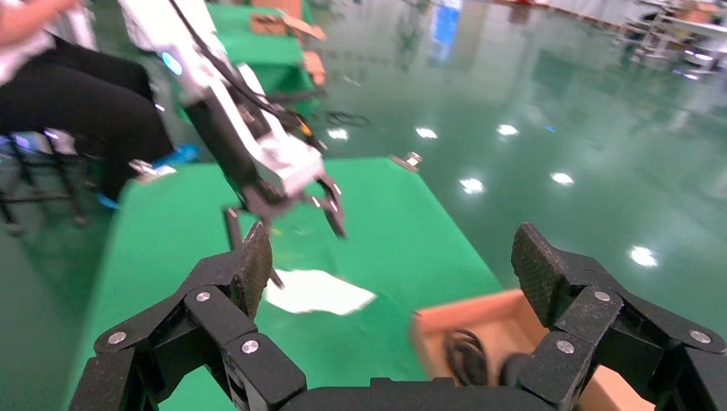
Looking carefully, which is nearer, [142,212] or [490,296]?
[490,296]

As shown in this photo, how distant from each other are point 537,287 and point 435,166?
6.935ft

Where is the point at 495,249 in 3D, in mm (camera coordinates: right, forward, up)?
(590, 1696, -181)

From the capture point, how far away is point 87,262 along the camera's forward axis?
4.481 ft

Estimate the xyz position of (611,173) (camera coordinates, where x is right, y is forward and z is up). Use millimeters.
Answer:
(1601, 2416, 237)

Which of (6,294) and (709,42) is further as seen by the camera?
(709,42)

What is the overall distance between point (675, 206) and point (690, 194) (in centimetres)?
25.9

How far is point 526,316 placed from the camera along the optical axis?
53.6 cm

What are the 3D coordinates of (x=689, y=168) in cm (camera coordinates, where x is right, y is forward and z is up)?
(230.4, 263.4, 29.6)

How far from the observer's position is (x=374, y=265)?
617 mm

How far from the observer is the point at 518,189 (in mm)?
2117

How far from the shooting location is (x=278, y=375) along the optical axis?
74mm

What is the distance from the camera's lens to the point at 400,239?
2.219ft

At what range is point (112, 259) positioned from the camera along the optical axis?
1.824 feet

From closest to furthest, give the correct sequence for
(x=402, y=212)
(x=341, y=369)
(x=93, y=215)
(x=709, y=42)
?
(x=341, y=369) < (x=402, y=212) < (x=93, y=215) < (x=709, y=42)

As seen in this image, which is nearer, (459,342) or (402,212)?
(459,342)

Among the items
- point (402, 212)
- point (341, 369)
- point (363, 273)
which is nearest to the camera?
point (341, 369)

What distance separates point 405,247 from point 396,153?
65.10 inches

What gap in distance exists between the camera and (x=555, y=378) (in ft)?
0.238

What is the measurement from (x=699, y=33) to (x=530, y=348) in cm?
547.4

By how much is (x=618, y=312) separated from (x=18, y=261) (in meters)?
1.808

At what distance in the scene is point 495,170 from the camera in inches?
88.33

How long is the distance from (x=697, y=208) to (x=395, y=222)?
2442mm
